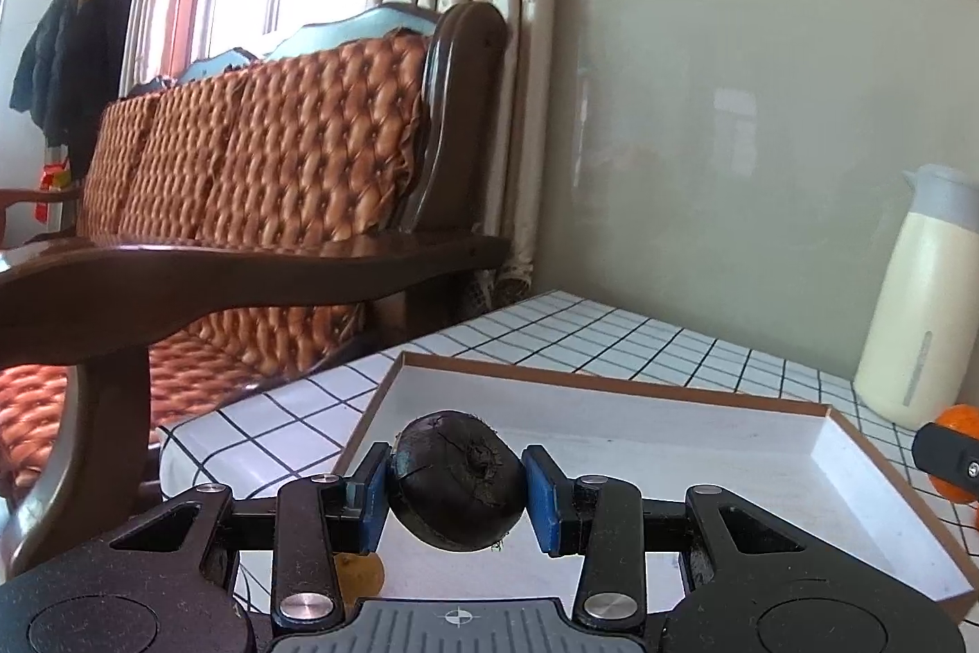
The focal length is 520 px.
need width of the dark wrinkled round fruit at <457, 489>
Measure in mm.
38 mm
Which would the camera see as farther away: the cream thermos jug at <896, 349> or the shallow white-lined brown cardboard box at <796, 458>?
the cream thermos jug
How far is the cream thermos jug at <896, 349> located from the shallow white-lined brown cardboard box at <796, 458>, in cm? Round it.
21 cm
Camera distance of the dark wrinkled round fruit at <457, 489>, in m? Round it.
0.12 m
